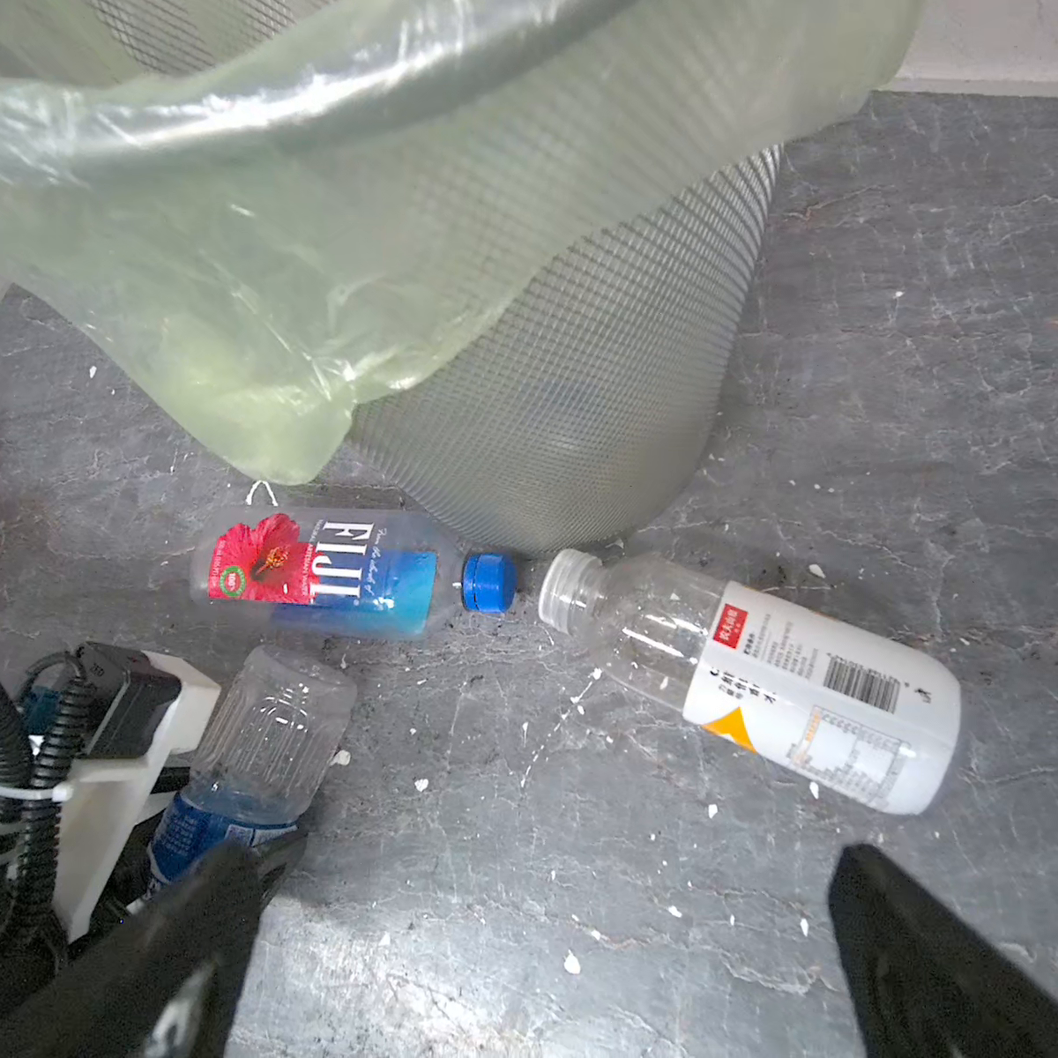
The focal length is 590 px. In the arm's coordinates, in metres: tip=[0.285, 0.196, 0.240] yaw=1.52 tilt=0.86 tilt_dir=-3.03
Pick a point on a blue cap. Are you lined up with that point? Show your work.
Blue cap: at (489, 584)
Going straight down, the gripper lands at: (638, 813)
Error right in the picture ~ -0.071 m
Error up in the picture ~ 0.103 m
Picture right, in the arm's axes = (cos(yaw), sin(yaw)) = (cos(1.52), sin(1.52)) = (0.051, 0.999)
Picture up, in the arm's axes = (-sin(yaw), cos(yaw)) = (-0.999, 0.051)
Move = error right * picture right + error up * picture up = -0.071 * (0.051, 0.999) + 0.103 * (-0.999, 0.051) = (-0.107, -0.066) m
New position = tip + move = (0.285, 0.196) + (-0.107, -0.066) = (0.178, 0.130) m
Distance to move = sqrt((-0.107)**2 + (-0.066)**2) = 0.126 m
Lined up (within 0.02 m)? 0.126 >= 0.02, so no
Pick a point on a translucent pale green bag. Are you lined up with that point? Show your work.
Translucent pale green bag: at (248, 276)
Going straight down, the gripper lands at: (638, 813)
Error right in the picture ~ -0.056 m
Error up in the picture ~ 0.095 m
Picture right, in the arm's axes = (cos(yaw), sin(yaw)) = (cos(1.52), sin(1.52)) = (0.051, 0.999)
Picture up, in the arm's axes = (-sin(yaw), cos(yaw)) = (-0.999, 0.051)
Move = error right * picture right + error up * picture up = -0.056 * (0.051, 0.999) + 0.095 * (-0.999, 0.051) = (-0.098, -0.051) m
New position = tip + move = (0.285, 0.196) + (-0.098, -0.051) = (0.187, 0.145) m
Distance to move = sqrt((-0.098)**2 + (-0.051)**2) = 0.110 m
Lined up (within 0.02 m)? 0.110 >= 0.02, so no
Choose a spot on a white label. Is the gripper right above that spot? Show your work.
White label: at (771, 676)
Going straight down, the gripper lands at: (638, 813)
Error right in the picture ~ 0.061 m
Error up in the picture ~ 0.053 m
Picture right, in the arm's axes = (cos(yaw), sin(yaw)) = (cos(1.52), sin(1.52)) = (0.051, 0.999)
Picture up, in the arm's axes = (-sin(yaw), cos(yaw)) = (-0.999, 0.051)
Move = error right * picture right + error up * picture up = 0.061 * (0.051, 0.999) + 0.053 * (-0.999, 0.051) = (-0.050, 0.064) m
New position = tip + move = (0.285, 0.196) + (-0.050, 0.064) = (0.235, 0.260) m
Distance to move = sqrt((-0.050)**2 + 0.064**2) = 0.081 m
Lined up (within 0.02 m)? 0.081 >= 0.02, so no
